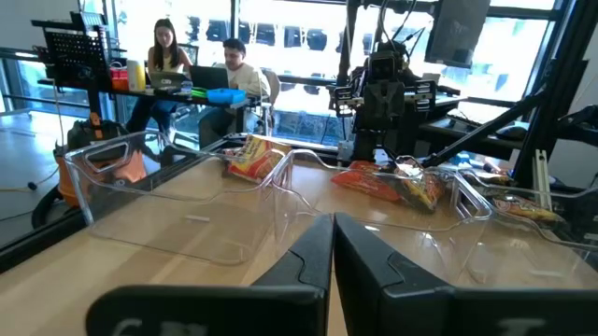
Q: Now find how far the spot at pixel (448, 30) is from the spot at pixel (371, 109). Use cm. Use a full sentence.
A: The straight-line distance between the spot at pixel (371, 109) and the spot at pixel (448, 30) is 76.0 centimetres.
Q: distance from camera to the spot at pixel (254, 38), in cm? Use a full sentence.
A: The spot at pixel (254, 38) has a depth from the camera of 324.8 centimetres.
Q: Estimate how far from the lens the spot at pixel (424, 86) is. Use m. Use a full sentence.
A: The z-distance from the camera to the spot at pixel (424, 86) is 0.559 metres.
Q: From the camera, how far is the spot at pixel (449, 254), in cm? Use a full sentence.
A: Along the camera's viewing axis, the spot at pixel (449, 254) is 44.3 centimetres out.
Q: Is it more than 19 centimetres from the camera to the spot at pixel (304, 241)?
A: nope
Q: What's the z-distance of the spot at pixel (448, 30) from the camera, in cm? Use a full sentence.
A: The distance from the camera to the spot at pixel (448, 30) is 106.5 centimetres.
